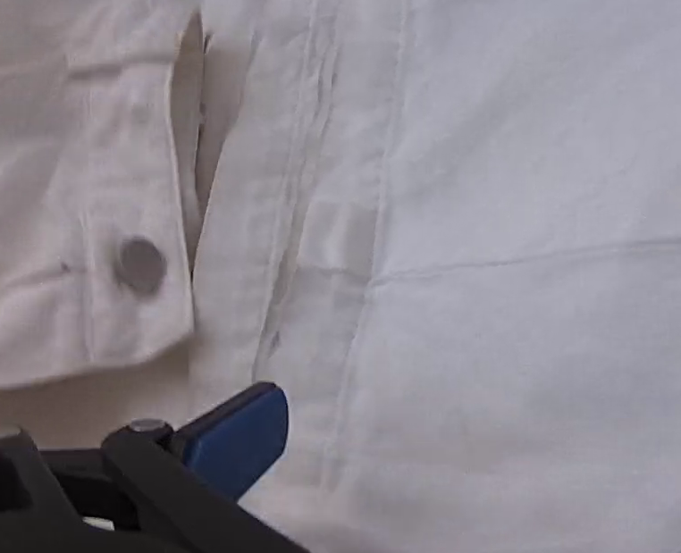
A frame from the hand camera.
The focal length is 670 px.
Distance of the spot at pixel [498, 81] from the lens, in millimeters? Depth: 223 mm.
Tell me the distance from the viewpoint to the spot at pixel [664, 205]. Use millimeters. Close to 184 mm.
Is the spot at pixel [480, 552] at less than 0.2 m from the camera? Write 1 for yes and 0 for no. 1
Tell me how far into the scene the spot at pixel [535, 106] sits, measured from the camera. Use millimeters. The camera is 212 mm from the spot at pixel [535, 106].
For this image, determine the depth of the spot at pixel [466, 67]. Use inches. Close to 9.1 in.
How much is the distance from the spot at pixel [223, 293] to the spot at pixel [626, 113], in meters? Close to 0.151 m.
